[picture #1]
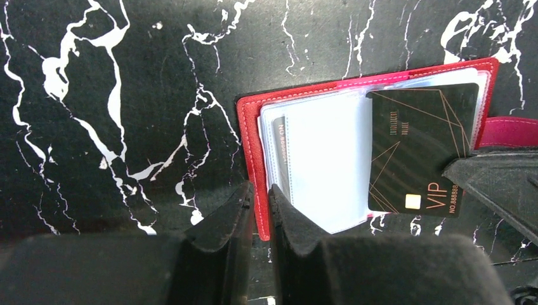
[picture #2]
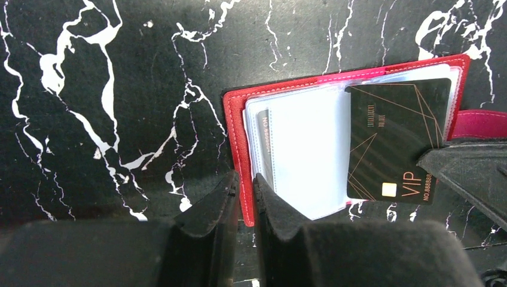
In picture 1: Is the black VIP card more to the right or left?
right
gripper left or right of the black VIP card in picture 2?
left
